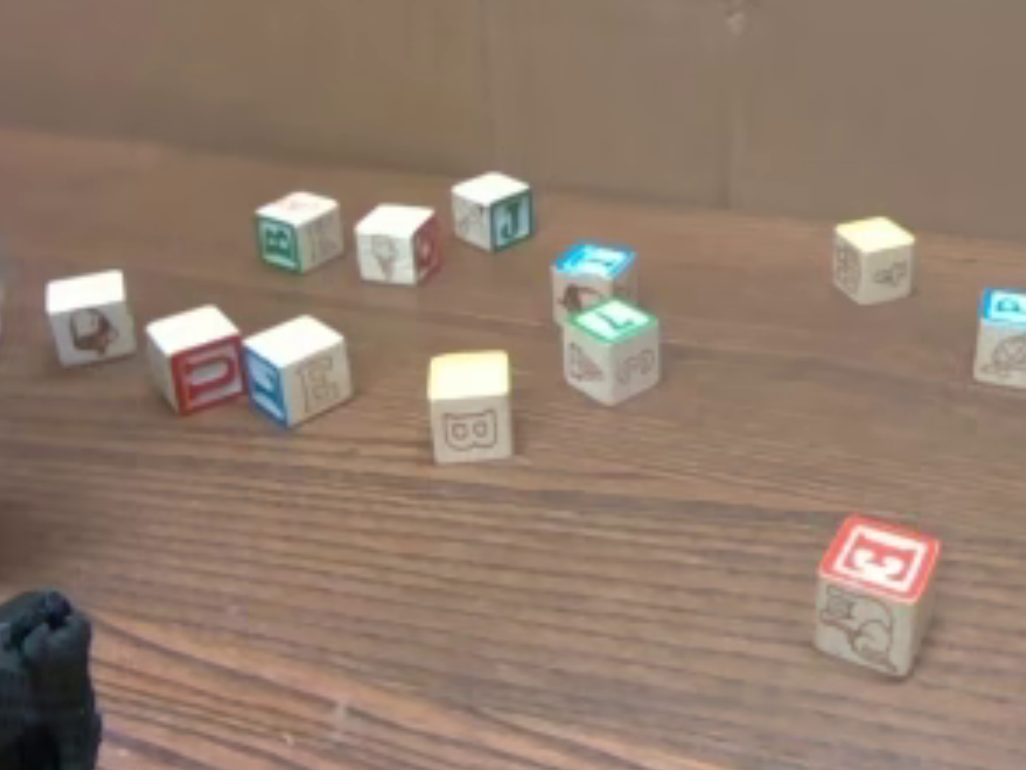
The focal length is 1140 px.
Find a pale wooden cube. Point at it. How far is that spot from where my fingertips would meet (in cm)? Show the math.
Where the fingertips would meet: pixel (684, 657), depth ≈ 9.5 cm
Pale wooden cube: pixel (880, 561), depth ≈ 33.5 cm
Forward = object depth - fingertip depth = 33.5 - 9.5 = 24.0 cm
Right of the fingertips ≈ 5.7 cm
Down from the fingertips ≈ 6.0 cm
Total distance = sqrt(forward^2 + right^2 + down^2) = sqrt(24.0^2 + 5.7^2 + 6.0^2) = 25.4 cm
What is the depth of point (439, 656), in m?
0.34
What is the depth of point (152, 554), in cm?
38.4
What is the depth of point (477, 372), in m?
0.43
